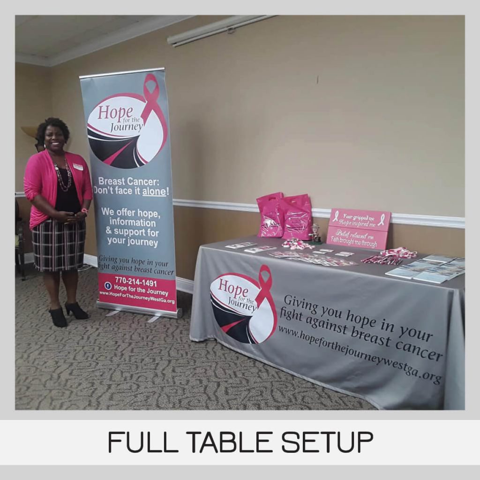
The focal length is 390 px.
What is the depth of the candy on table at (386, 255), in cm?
217.6
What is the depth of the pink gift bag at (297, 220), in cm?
274.2
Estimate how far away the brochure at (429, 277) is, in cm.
176.4
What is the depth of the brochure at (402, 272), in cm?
184.7
